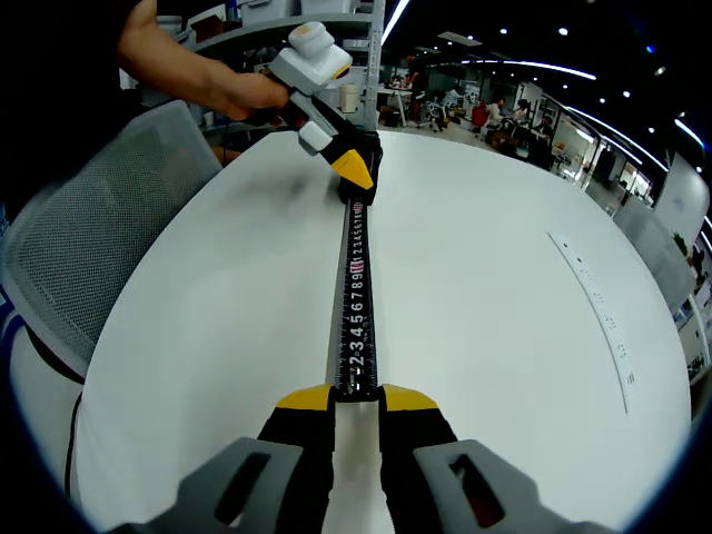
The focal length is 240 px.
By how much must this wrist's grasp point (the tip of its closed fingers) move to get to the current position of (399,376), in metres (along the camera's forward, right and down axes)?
(0.018, 0.022, 0.004)

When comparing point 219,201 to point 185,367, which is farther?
point 219,201

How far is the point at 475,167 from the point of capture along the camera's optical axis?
443 millimetres

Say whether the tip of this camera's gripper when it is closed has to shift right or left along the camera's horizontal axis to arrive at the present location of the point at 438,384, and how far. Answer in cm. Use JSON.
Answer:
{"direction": "right", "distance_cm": 4.8}

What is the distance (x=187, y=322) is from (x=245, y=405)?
3.56 inches

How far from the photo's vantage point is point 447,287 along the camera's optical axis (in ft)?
0.652

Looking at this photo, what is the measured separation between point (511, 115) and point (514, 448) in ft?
18.719

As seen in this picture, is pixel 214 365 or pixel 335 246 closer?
pixel 214 365

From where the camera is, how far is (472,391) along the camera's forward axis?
5.34 inches

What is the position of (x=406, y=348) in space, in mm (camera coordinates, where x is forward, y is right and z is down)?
(158, 32, 51)

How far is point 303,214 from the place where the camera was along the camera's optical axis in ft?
0.864

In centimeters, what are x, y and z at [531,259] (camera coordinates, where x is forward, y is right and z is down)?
(23.7, 21.2, -2.1)

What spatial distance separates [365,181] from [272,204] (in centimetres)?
12.7

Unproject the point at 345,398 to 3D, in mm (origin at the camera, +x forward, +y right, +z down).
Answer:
(113, -8, 65)

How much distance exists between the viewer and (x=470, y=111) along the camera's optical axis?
12.714ft

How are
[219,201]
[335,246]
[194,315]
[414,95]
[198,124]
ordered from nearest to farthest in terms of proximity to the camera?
[194,315] → [335,246] → [219,201] → [198,124] → [414,95]

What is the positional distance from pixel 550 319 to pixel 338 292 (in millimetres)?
210

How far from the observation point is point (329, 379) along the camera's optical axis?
140 millimetres

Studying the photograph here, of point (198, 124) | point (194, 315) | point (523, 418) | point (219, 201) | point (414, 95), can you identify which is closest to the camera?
point (523, 418)

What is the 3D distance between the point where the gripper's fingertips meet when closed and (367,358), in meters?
0.015

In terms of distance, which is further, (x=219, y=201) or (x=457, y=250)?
(x=219, y=201)

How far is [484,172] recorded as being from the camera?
1.395 feet

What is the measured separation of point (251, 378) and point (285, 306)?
63mm

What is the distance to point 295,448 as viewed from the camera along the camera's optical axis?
55 millimetres

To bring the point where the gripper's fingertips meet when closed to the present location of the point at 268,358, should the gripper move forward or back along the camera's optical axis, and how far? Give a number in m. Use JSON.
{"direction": "forward", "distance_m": 0.020}

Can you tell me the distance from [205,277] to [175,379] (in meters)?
0.102

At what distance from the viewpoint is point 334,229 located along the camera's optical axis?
245mm
